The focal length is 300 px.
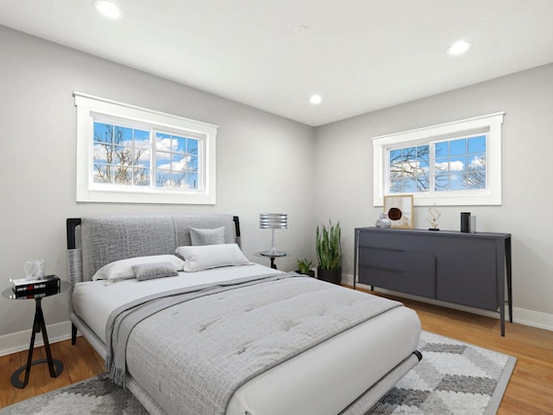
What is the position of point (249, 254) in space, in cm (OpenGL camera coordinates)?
(-39, -66, -419)

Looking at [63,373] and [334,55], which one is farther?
[334,55]

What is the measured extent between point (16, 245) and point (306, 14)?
2.99 metres

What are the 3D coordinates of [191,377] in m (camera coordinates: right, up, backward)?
(-0.33, -0.67, -1.17)

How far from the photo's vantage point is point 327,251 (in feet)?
14.8

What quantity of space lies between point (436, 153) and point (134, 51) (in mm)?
3719

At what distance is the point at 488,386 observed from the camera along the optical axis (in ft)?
6.62

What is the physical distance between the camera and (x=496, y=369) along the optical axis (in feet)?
7.31

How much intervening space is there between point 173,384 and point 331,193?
13.4 feet

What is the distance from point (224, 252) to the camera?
121 inches

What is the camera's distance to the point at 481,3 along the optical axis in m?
2.15

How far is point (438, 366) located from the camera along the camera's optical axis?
2.25 m

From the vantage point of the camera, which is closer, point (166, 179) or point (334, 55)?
point (334, 55)

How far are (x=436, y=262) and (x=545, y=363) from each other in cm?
115

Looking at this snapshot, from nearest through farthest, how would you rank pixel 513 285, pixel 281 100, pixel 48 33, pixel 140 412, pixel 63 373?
pixel 140 412
pixel 63 373
pixel 48 33
pixel 513 285
pixel 281 100

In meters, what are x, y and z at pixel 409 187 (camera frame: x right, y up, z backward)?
(1.86, 0.29, -4.23)

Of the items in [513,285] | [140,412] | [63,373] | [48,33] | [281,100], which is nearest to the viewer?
[140,412]

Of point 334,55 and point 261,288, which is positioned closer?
point 261,288

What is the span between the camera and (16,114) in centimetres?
244

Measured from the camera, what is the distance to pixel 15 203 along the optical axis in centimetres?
243

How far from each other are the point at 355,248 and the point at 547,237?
1945mm

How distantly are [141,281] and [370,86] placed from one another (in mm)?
3231

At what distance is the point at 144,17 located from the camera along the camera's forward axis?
90.0 inches
